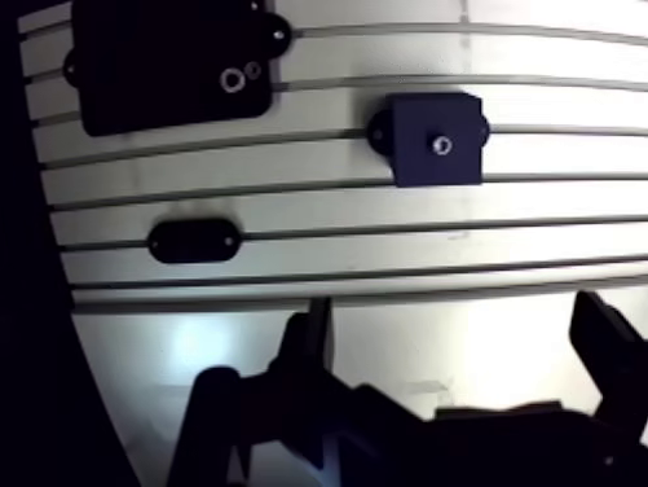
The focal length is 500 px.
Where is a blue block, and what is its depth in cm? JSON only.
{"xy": [417, 162], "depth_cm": 41.0}
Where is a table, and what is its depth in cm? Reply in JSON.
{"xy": [573, 194], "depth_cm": 49.7}
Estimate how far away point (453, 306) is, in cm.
53.4
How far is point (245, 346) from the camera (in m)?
0.545
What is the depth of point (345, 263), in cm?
52.2
